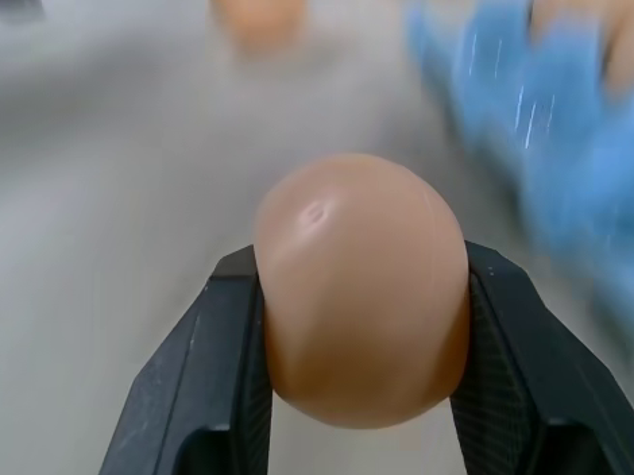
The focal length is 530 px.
From where the picture was taken, the spot at pixel 265,224 is about 8.1cm away.
The distance between the lens and the spot at pixel 227,30 is 25.7cm.
The spot at pixel 583,369 is at a depth of 6.2cm.
The image puts the spot at pixel 509,263 at a depth of 7.9cm.
In this image, the depth of the spot at pixel 335,316 is roughly 7.1cm.
The spot at pixel 499,302 sits 7.1cm from the camera.
